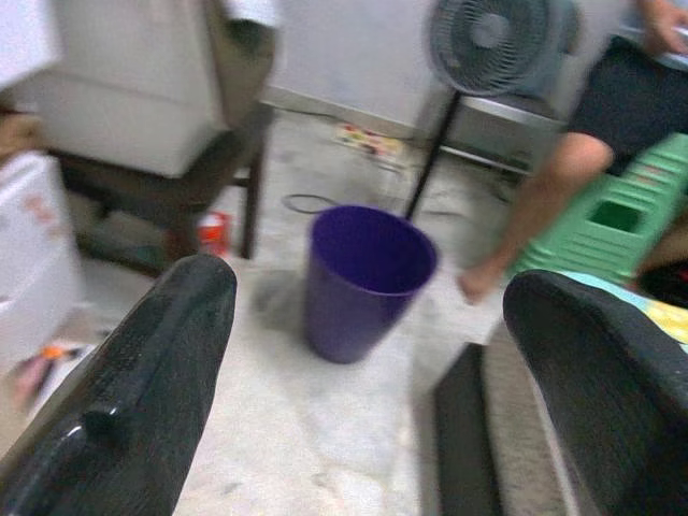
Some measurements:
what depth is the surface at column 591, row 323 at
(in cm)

7 cm

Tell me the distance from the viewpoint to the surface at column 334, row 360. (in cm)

104 cm

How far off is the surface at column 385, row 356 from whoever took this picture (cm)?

110 cm

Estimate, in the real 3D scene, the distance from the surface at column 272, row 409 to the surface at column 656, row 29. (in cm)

122 cm

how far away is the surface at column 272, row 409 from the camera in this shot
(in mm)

930 mm

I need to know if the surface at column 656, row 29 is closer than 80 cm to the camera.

no

